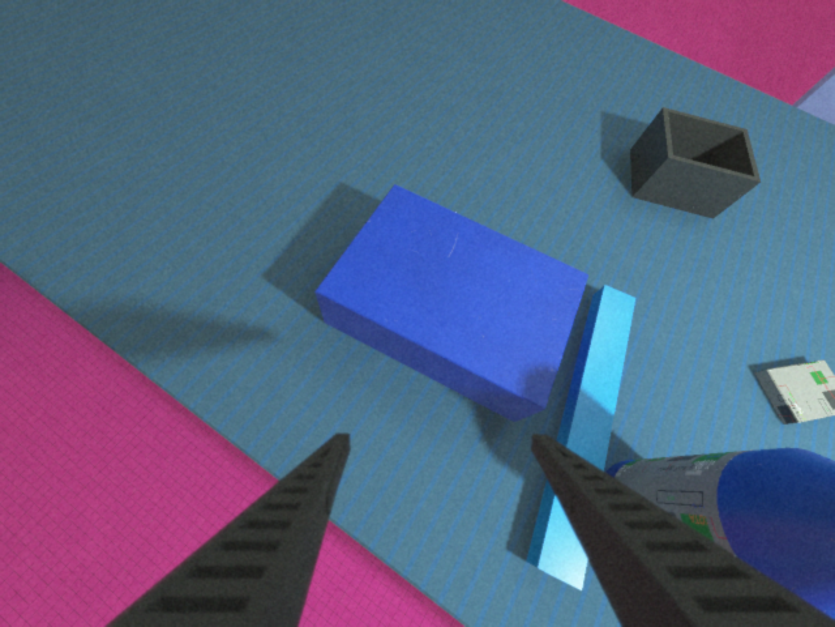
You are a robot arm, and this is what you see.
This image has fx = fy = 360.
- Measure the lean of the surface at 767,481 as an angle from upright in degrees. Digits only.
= 30
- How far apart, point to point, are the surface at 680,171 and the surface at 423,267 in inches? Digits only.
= 11.4
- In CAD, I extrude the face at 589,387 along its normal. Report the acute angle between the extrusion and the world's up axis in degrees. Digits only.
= 1
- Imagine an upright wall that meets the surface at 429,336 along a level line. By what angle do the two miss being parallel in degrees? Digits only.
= 90
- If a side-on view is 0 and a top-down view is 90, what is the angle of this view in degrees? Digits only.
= 64
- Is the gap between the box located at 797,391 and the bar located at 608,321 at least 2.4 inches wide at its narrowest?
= Yep.
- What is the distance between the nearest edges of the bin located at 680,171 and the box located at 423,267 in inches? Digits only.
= 6.9
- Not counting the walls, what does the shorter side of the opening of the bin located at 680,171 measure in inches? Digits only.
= 2.6
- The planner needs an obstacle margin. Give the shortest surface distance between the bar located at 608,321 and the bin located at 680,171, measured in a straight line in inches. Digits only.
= 5.6
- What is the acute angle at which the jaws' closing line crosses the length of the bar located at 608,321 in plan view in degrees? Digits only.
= 66
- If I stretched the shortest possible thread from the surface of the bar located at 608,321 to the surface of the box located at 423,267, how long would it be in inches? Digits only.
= 1.1
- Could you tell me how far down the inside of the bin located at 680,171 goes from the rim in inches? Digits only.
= 1.9
